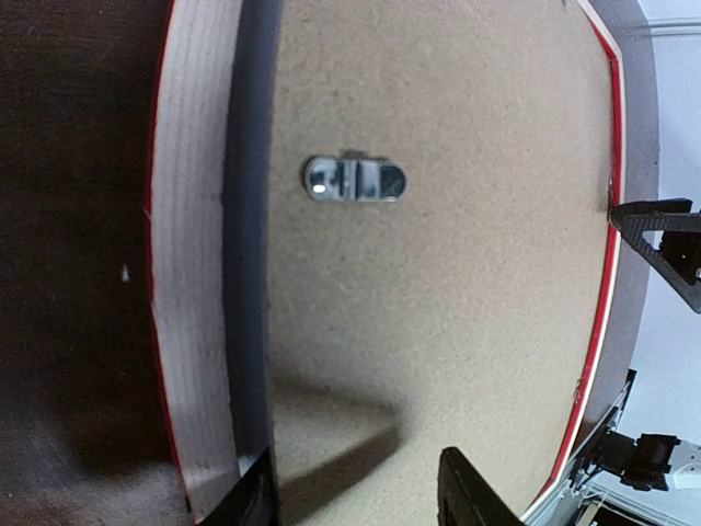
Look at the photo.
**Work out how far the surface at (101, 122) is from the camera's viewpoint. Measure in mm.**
Maybe 69 millimeters.

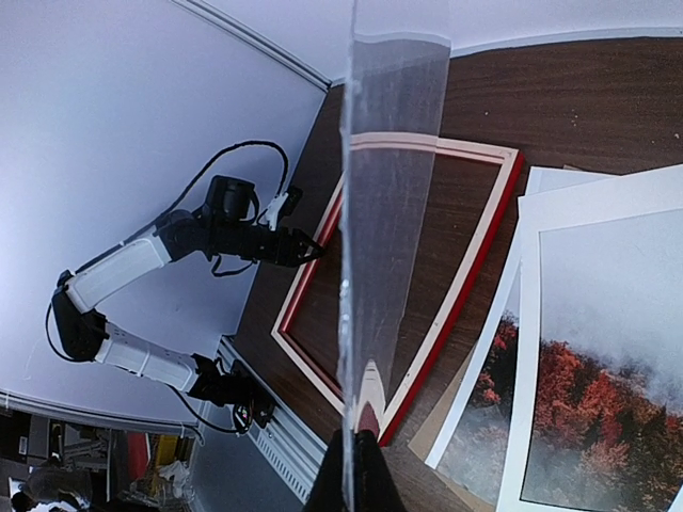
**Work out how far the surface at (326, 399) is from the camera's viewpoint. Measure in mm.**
Maybe 563 millimeters.

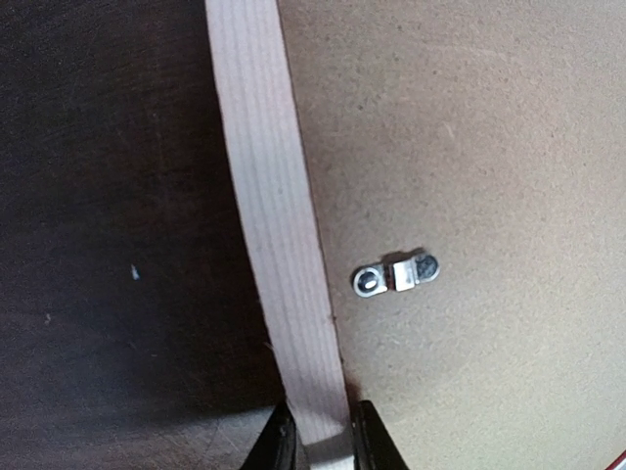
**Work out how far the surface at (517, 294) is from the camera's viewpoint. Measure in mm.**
Maybe 109 millimeters.

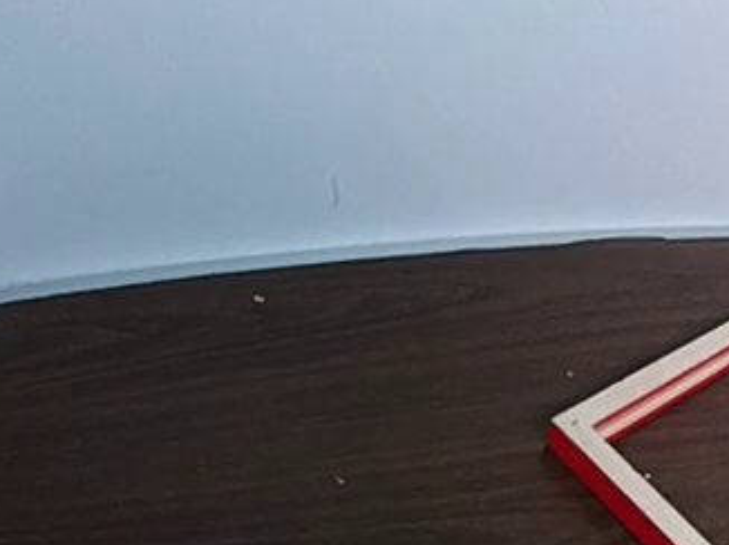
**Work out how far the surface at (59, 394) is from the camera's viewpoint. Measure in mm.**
Maybe 433 millimeters.

